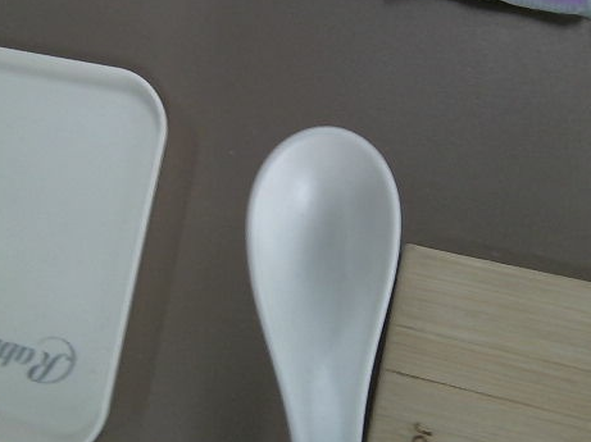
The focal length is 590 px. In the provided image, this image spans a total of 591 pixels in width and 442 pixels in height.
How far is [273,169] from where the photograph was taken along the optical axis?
7.82 inches

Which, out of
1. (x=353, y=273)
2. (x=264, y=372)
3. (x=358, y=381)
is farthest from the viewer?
(x=264, y=372)

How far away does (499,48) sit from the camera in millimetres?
316

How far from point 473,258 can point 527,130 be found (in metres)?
0.075

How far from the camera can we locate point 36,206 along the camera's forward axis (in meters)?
0.346

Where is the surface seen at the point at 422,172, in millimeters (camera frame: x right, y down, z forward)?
(68, -26, 319)

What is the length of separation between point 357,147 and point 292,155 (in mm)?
23

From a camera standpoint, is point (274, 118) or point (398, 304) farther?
point (274, 118)

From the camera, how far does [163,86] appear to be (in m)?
0.340

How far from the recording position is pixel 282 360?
0.165m

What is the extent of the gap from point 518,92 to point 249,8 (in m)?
0.156

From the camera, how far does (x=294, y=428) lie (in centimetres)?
15.4

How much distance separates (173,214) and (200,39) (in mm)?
103

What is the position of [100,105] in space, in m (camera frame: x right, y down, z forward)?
(-0.115, -0.068, 0.343)

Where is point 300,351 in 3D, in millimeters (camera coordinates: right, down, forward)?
(1, 36, 166)

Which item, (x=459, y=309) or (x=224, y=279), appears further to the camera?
(x=224, y=279)

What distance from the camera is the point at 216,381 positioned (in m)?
0.330

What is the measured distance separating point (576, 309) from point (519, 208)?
0.056m

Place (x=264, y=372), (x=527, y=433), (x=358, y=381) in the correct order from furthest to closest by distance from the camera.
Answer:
(x=264, y=372) > (x=527, y=433) > (x=358, y=381)

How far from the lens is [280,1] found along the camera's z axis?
33.2cm

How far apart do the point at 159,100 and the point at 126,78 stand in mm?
26

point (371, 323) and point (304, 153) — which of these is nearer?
point (371, 323)

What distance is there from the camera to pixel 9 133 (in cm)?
35.0
